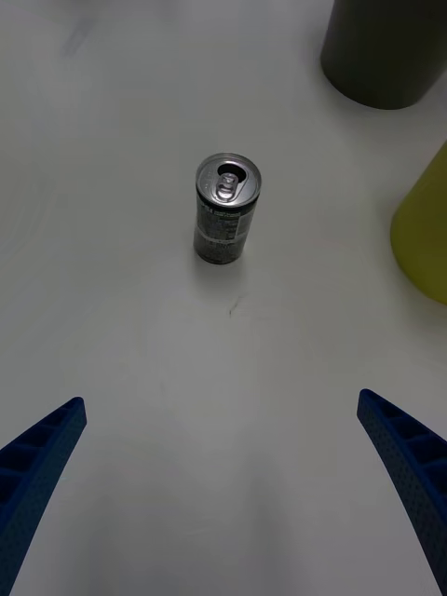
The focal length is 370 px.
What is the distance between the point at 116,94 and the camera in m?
0.432

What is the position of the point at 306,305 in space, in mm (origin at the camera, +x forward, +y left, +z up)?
(363, -86, -5)

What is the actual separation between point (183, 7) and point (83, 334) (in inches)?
18.79

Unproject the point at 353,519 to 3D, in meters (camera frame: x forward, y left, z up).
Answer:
(0.299, -0.111, -0.181)

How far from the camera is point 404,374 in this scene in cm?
34.9

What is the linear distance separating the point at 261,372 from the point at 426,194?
0.745 feet

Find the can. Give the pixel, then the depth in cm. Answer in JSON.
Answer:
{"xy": [226, 210], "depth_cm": 28.0}

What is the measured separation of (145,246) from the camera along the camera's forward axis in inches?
14.36

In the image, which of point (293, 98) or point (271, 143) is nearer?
point (271, 143)

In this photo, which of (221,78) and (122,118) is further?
(221,78)

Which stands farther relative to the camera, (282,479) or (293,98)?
(293,98)

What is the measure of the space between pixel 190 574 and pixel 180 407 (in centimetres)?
12.2

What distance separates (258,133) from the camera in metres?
0.436

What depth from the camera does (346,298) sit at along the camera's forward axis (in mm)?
372

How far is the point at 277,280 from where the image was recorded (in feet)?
1.212

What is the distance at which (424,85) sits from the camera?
0.447m

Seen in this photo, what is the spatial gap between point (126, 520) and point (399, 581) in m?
0.222

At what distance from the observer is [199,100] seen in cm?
44.4
